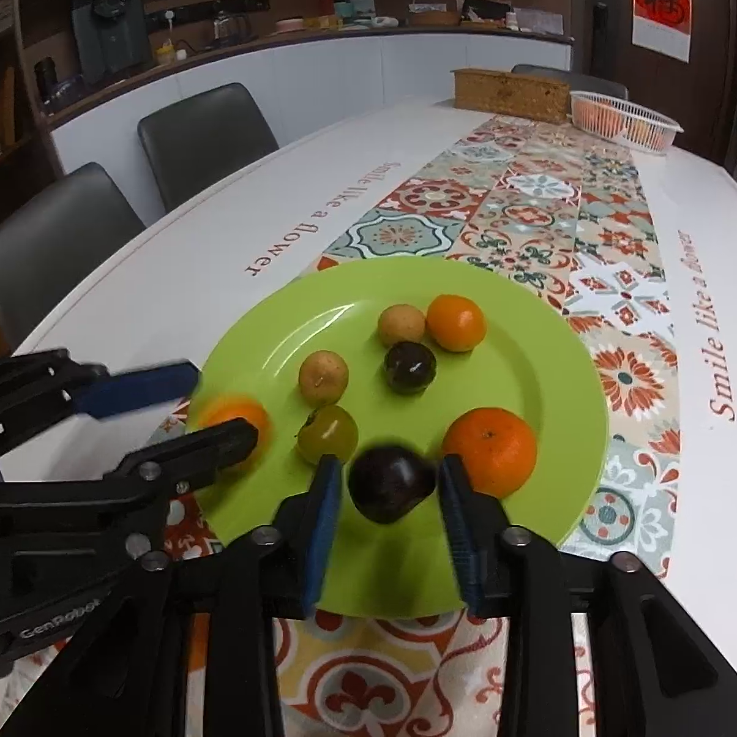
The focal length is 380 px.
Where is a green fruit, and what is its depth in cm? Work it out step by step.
Location: (328, 433)
Edge pixels: (296, 437), (358, 432)
Apparent size = sqrt((358 - 296)^2 + (437 - 432)^2) = 62 px
Physical size ≈ 2.8 cm
Depth = focal length * physical size / apparent size = 380 * 2.8 / 62 = 17.2 cm
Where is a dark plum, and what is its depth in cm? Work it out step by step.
Location: (392, 483)
Edge pixels: (364, 450), (414, 508)
Apparent size = sqrt((414 - 364)^2 + (508 - 450)^2) = 77 px
Physical size ≈ 2.3 cm
Depth = focal length * physical size / apparent size = 380 * 2.3 / 77 = 11.4 cm
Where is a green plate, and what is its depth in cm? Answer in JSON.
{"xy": [556, 382], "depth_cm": 18.4}
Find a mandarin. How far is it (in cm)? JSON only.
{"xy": [490, 450], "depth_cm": 14.1}
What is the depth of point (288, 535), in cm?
7.8
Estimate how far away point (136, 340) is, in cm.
26.0
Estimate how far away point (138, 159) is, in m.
0.698
